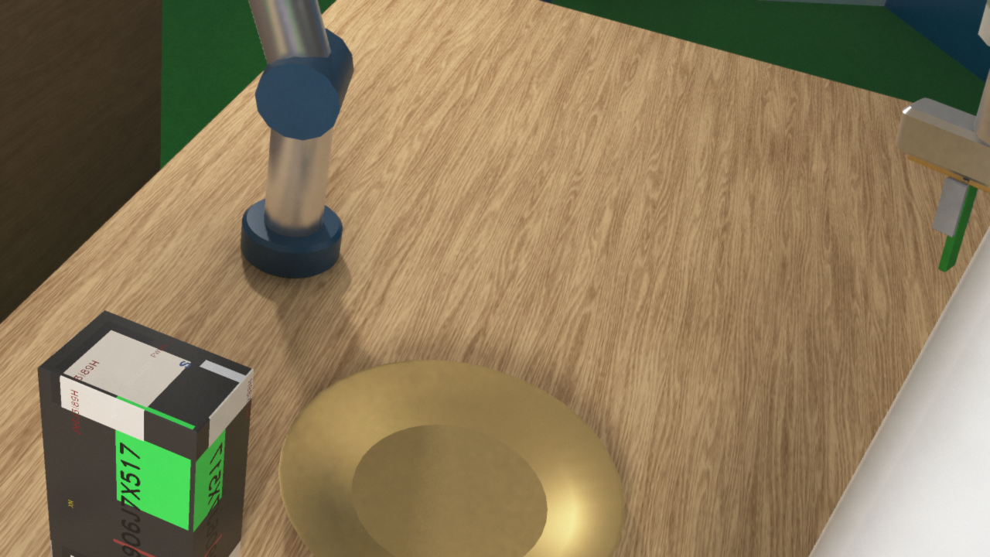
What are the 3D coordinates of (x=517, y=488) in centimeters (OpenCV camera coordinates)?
(1.7, 15.8, 84.0)

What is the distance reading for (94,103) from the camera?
5.504 feet

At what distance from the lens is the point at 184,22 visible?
3.082 metres

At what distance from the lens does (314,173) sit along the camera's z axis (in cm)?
95.9

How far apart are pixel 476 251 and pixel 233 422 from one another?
472mm

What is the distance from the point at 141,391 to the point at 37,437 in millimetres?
229

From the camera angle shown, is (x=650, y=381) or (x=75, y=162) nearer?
(x=650, y=381)

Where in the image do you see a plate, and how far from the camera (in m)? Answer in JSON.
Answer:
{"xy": [447, 468], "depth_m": 0.844}

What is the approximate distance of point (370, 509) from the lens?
0.798 meters

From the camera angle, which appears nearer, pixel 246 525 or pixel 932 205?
pixel 246 525

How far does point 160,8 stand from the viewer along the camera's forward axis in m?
1.799

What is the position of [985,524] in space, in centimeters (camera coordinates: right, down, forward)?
(16.0, 8.0, 36.4)

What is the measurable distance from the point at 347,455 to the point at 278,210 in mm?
254

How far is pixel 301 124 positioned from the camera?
912 millimetres

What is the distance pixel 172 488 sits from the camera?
635 mm

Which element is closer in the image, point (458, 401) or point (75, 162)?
point (458, 401)

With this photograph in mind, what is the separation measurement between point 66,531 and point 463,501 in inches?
10.81

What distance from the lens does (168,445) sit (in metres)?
0.617
